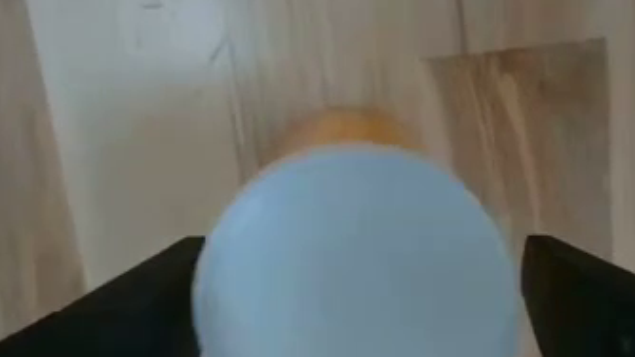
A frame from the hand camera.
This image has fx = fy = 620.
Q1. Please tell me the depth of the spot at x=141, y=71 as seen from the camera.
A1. Somewhere near 143 millimetres.

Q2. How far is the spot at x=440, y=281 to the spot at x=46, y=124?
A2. 107 millimetres or so.

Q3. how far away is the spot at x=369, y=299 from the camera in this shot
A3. It's about 84 millimetres away.

